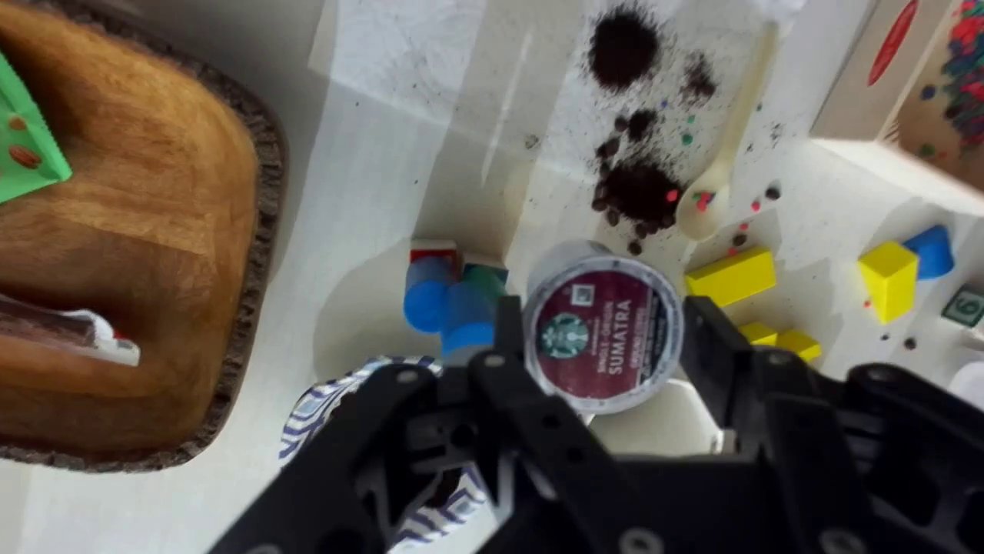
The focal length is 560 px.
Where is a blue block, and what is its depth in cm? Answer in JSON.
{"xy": [927, 245], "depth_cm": 42.5}
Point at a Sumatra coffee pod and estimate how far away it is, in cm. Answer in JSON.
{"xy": [603, 312], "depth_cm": 16.6}
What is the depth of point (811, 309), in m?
0.437
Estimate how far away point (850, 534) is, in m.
0.070
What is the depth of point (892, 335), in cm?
45.5
